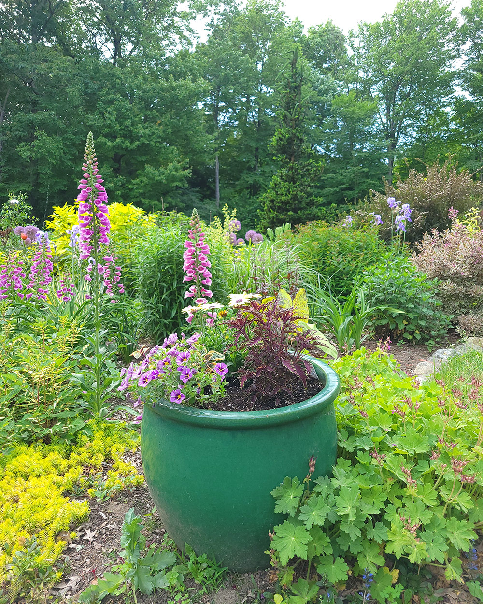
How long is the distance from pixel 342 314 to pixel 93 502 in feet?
8.75

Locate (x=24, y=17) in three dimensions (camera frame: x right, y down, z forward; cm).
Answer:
(-919, -1205, 1678)

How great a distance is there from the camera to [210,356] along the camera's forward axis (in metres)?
1.60

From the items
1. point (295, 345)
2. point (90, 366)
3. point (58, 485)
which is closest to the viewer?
point (295, 345)

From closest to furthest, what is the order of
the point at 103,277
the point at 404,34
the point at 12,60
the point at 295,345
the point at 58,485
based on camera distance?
the point at 295,345 → the point at 58,485 → the point at 103,277 → the point at 12,60 → the point at 404,34

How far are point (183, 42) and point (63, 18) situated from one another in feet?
18.9

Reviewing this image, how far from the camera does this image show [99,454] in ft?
7.32

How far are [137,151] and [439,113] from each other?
1500 cm

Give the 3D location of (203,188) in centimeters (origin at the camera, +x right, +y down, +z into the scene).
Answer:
(-213, -632, 2202)

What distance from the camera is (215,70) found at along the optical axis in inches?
829

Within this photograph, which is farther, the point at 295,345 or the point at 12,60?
the point at 12,60

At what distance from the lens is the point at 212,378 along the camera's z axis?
1506mm

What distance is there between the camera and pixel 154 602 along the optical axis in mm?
1450

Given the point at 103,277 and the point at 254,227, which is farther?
the point at 254,227

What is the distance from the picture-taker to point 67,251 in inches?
181

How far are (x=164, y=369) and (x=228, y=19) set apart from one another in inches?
1057

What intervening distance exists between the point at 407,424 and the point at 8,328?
8.64 feet

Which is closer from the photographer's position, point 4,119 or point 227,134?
point 4,119

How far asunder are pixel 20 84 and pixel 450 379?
64.2 feet

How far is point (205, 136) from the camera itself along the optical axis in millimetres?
18953

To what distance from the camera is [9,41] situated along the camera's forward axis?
50.3 feet

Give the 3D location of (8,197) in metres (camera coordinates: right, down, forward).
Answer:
(-9.24, -4.13, 15.73)

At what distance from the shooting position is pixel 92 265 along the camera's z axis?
288 cm
